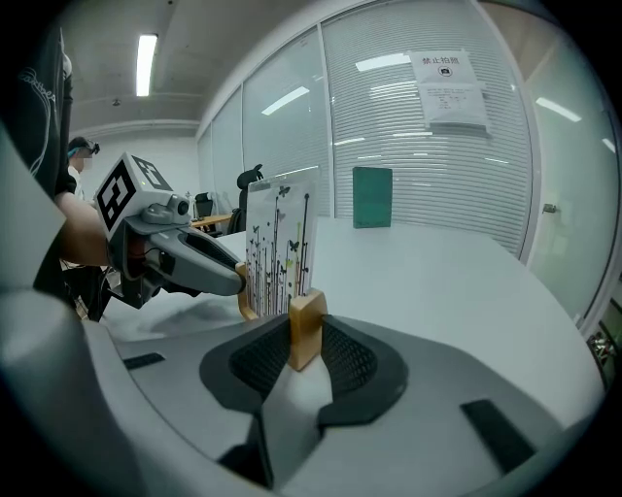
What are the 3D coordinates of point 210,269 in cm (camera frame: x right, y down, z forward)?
(-8.7, 2.2, 11.6)

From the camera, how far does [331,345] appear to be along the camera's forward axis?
9.1 centimetres

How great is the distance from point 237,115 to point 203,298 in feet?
7.131

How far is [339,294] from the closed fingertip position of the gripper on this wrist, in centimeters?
13.2

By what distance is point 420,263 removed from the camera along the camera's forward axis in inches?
11.21

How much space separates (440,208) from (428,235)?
0.257 m

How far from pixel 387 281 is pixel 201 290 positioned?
27.1 centimetres

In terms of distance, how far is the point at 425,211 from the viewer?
2.015 feet

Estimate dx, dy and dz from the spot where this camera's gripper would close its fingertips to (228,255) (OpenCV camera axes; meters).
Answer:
(-0.087, -0.039, 0.056)

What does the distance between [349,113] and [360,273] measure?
95.5 cm

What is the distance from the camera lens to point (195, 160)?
2.769 metres

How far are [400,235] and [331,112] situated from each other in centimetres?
88.2

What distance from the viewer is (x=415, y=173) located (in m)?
0.596

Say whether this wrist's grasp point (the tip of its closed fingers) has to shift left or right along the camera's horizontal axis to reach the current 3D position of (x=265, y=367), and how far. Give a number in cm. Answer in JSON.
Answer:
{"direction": "left", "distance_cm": 2.0}

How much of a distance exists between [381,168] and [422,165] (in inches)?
10.28

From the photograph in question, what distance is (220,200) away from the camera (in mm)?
2243

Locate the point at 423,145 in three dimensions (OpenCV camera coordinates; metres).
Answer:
(0.568, -0.490, 0.526)

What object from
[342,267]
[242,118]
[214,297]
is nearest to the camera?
[214,297]

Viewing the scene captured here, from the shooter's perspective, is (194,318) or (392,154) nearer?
(194,318)

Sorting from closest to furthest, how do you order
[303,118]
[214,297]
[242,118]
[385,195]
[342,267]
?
[214,297] < [342,267] < [385,195] < [303,118] < [242,118]

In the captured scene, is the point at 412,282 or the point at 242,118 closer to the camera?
the point at 412,282

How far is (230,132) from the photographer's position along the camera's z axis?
154.8cm

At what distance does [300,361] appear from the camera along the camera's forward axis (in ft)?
0.353

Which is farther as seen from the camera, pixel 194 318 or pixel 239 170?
pixel 239 170

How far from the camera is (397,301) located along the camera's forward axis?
0.189m

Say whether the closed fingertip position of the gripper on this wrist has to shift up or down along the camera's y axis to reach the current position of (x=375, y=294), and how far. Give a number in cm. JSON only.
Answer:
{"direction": "down", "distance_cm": 2.6}

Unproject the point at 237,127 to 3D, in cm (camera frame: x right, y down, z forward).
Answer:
(-87.1, -145.3, 142.9)
